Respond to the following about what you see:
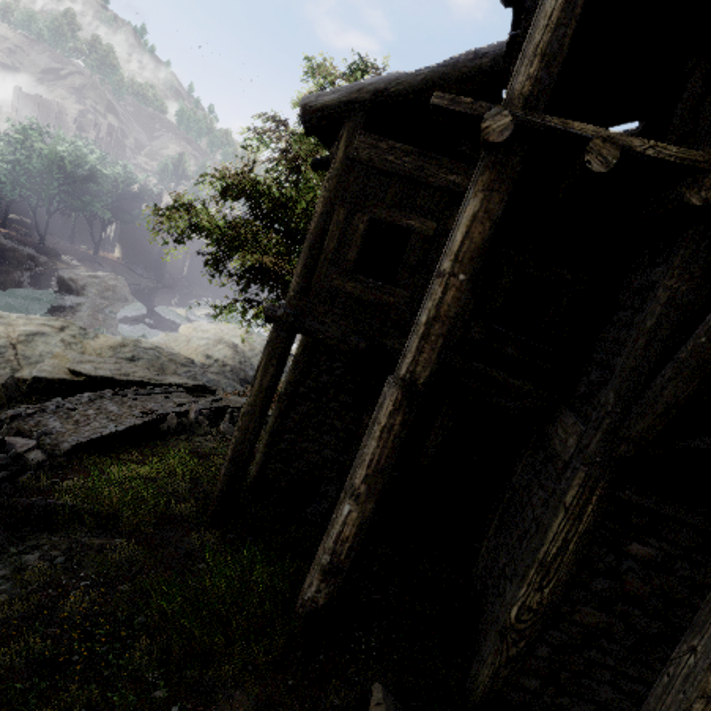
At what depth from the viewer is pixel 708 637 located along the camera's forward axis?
2.84m

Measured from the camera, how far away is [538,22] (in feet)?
16.7

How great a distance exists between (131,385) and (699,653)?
1805 cm

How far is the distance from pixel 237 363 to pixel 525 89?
2339 cm

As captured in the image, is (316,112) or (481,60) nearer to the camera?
(481,60)

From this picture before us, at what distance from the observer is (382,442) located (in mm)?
5713

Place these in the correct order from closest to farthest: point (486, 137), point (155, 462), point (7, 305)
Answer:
point (486, 137)
point (155, 462)
point (7, 305)

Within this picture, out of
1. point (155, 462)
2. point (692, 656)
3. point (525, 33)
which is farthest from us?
point (155, 462)

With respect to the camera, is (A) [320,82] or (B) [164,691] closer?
(B) [164,691]

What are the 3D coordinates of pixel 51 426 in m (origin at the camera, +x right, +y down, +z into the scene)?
(-7.32, 1.79, 12.48)

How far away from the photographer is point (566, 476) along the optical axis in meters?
5.26

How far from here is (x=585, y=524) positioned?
5.02 m

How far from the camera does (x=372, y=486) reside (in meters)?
5.80

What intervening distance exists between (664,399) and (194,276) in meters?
81.1

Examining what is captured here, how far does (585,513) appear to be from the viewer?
5.01m

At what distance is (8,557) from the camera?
7228mm

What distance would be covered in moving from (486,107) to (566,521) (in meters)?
4.26

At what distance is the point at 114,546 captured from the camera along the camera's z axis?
7.82m

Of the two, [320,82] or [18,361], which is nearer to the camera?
[320,82]

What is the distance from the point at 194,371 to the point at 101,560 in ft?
53.0

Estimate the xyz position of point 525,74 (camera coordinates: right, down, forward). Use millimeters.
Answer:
(1673, -2694, 5104)

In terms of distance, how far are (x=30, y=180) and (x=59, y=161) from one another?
328 centimetres

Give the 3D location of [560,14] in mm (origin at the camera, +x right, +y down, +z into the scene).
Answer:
(1949, -3173, 4982)
